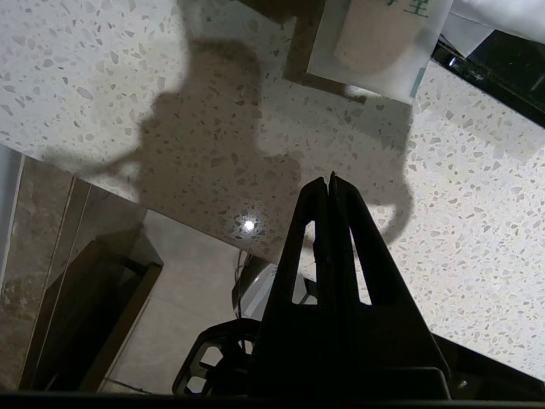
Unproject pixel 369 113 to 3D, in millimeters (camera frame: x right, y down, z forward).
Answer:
(45, -42, 167)

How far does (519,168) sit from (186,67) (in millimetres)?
165

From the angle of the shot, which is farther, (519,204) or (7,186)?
(7,186)

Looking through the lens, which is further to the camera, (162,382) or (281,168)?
(162,382)

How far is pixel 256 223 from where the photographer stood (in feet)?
0.66

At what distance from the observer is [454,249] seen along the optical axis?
0.649ft

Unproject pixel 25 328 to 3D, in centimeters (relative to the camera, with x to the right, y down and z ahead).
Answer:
(-38.8, 19.6, 60.6)

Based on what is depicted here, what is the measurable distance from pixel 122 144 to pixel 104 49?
43 millimetres

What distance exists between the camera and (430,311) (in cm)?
22.0

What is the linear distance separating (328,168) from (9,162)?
43.3 cm

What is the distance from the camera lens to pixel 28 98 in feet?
0.58

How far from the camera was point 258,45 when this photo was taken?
158 mm

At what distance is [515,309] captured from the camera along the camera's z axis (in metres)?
0.21

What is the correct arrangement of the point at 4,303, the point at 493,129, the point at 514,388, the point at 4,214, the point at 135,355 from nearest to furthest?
the point at 493,129
the point at 514,388
the point at 4,214
the point at 4,303
the point at 135,355

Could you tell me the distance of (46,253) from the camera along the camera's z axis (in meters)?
0.53

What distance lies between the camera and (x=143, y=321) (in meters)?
1.35

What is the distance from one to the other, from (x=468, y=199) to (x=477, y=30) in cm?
8.3

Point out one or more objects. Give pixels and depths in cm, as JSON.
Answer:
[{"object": "speckled cream counter", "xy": [502, 239], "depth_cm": 19.2}]
